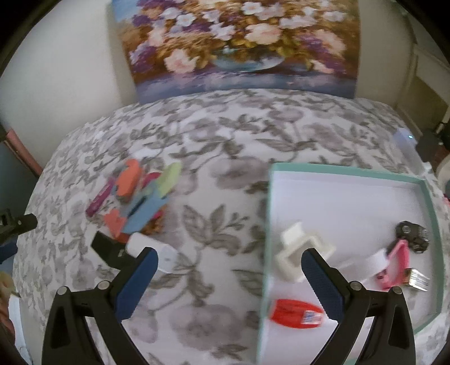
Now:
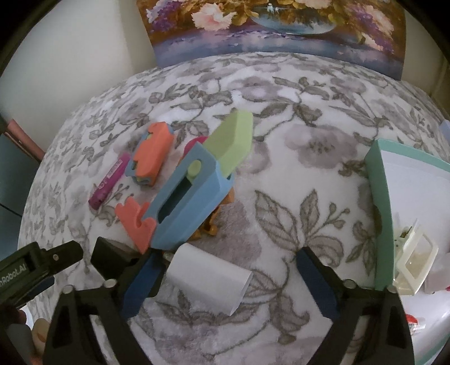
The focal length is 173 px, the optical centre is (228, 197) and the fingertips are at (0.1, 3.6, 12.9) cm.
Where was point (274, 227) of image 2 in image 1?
[193, 227]
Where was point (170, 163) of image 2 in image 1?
[139, 187]
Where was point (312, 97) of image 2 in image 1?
[243, 133]
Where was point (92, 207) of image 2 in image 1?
[88, 215]
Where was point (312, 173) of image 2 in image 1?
[224, 192]
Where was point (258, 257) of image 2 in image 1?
[181, 245]
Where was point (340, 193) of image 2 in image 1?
[243, 206]
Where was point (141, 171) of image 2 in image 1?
[120, 192]
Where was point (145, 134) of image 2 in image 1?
[124, 166]
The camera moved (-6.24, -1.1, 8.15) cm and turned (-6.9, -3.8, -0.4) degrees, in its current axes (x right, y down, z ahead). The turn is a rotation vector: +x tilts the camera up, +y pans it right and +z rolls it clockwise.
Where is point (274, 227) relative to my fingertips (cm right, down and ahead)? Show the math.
Match in image 1: (193, 227)
Lens distortion: small
With the camera's turn undone = (193, 227) rotated by (6.9, 3.8, 0.4) degrees = (205, 205)
Parallax in x = 205 - 274 = -69 px
Pixels from centre = 205 - 228 = -23 px
Depth = (focal length · move right - pixels from centre · move ahead) / parallax = (173 · (-6.24) - (-23) · 8.15) / (-69) = (-1079.52 - (-187.45)) / (-69) = -892.07 / (-69) = 12.9 cm
Right of the camera ≈ 3.6 cm
Down from the camera ≈ 2.3 cm
Offset = (right, down, depth) - fingertips = (3.6, 2.3, 12.9) - (0.1, 3.6, 12.9) = (3.5, -1.3, 0.0) cm
If I closed now, would that point be between the fingertips? maybe
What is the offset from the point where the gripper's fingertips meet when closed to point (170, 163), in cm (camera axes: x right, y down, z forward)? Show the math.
Match in image 1: (139, 187)
Lens distortion: too large to triangulate
Depth ≈ 16.7 cm
Right of the camera ≈ -5.8 cm
Down from the camera ≈ -3.5 cm
Offset = (right, down, depth) - fingertips = (-5.8, -3.5, 16.7) - (0.1, 3.6, 12.9) = (-5.9, -7.1, 3.8) cm
If I closed now, would that point be between the fingertips? no
